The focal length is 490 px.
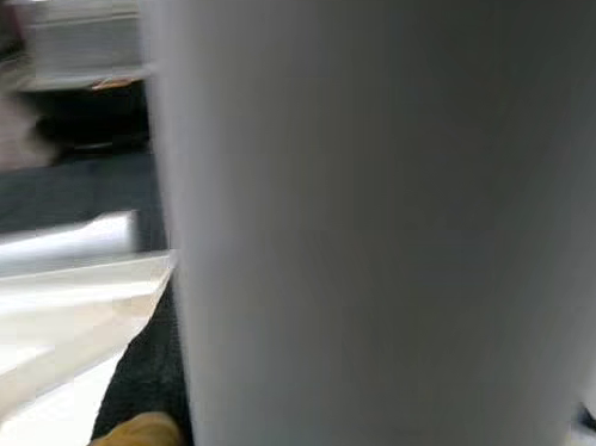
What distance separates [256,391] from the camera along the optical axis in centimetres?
6.3

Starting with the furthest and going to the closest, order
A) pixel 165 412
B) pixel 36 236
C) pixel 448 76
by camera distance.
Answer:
pixel 36 236 > pixel 165 412 > pixel 448 76

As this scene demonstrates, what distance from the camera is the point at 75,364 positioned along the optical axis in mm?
350

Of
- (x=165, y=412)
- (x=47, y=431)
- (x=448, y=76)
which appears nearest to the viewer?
(x=448, y=76)

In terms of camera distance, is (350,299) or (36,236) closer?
(350,299)

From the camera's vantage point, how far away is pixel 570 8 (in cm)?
4.1

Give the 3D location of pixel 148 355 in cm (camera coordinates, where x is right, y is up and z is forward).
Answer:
(-2.2, -2.0, 7.1)

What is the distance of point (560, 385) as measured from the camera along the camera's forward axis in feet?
0.21

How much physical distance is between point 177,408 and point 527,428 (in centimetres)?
4.6

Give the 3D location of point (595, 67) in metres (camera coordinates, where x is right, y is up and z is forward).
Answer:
(0.026, 0.014, 0.043)

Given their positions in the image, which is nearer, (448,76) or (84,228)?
(448,76)

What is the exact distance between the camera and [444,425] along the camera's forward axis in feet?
0.21

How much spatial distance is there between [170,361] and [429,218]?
0.141 feet

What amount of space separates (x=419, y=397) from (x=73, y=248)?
44.3 centimetres

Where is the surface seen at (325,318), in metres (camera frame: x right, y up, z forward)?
(0.003, -0.011, 0.057)

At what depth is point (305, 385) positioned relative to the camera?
0.202ft

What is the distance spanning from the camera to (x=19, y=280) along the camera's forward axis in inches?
15.55

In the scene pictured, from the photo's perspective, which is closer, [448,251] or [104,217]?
[448,251]

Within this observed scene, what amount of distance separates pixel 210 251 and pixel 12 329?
378 millimetres

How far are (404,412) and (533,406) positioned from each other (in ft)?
0.05

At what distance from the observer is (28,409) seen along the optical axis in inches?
12.52

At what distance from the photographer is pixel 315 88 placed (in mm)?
46
